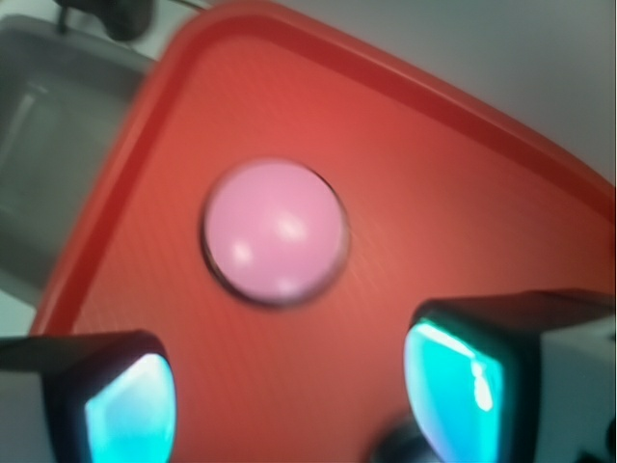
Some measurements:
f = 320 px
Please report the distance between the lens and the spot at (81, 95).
Looks like 0.223 m.
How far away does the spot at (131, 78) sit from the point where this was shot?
Estimated at 0.227 m.
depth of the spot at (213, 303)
It's 0.203 m away.
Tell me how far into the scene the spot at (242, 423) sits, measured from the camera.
Maybe 0.199 m.
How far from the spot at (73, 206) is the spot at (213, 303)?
Around 0.123 m.
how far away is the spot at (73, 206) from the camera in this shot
Estimated at 0.217 m.
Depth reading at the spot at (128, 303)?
That's 0.198 m.
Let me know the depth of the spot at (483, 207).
I'd say 0.224 m.
